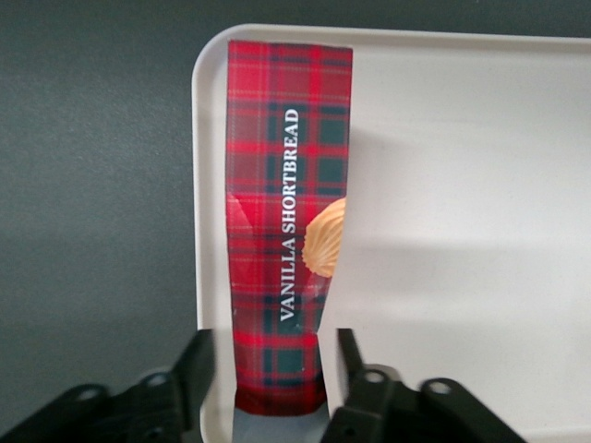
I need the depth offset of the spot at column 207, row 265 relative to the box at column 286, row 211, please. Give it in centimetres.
approx. 10.4 centimeters
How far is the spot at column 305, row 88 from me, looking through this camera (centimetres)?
approx. 11.3 centimeters
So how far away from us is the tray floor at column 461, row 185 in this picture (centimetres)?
approx. 23.2 centimeters
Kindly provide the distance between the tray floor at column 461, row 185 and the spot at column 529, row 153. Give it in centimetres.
approx. 5.2 centimeters
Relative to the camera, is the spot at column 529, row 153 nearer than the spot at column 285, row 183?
no
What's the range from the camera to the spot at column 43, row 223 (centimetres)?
approx. 20.9 centimeters
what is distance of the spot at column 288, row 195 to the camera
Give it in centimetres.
approx. 11.4 centimeters
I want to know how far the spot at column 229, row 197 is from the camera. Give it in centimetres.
approx. 11.3 centimeters
